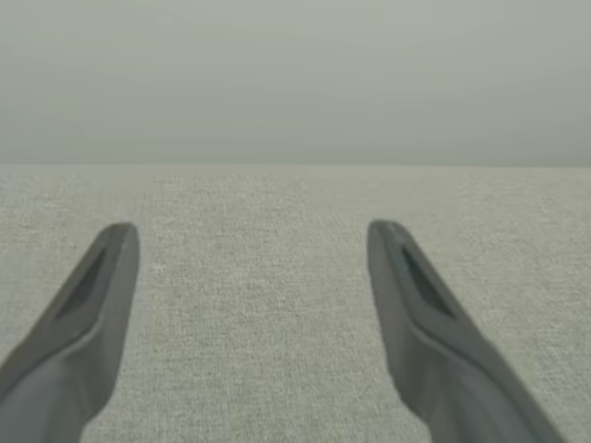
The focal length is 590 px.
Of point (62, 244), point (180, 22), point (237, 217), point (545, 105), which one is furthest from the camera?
point (545, 105)

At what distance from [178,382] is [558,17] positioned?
22.36 inches

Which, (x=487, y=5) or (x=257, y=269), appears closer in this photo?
(x=257, y=269)

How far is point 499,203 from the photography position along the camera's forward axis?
15.74 inches

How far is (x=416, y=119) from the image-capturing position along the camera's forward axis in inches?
26.12

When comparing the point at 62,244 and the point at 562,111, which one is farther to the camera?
the point at 562,111

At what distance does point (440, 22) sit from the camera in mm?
598

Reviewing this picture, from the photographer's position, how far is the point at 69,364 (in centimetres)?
7.2

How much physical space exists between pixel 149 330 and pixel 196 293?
1.26 inches

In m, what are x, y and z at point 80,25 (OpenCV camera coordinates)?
(-0.210, -0.192, 0.539)

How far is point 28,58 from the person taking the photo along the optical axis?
1.802 feet

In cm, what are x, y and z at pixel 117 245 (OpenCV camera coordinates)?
(-2.9, 0.4, 9.3)

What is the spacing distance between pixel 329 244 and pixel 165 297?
0.099 metres

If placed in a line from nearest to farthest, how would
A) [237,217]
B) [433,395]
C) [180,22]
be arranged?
[433,395] < [237,217] < [180,22]

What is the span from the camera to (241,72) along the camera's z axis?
1.956 ft

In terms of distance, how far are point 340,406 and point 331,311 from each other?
54mm

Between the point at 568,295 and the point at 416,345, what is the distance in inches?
10.42

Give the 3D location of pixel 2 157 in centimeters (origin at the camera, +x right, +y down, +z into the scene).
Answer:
(-32.6, -7.1, 61.0)

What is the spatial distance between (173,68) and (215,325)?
390 millimetres

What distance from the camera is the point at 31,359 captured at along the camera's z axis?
71 mm

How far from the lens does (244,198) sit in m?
0.363

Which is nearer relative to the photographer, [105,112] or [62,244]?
[62,244]

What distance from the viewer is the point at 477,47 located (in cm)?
62.1
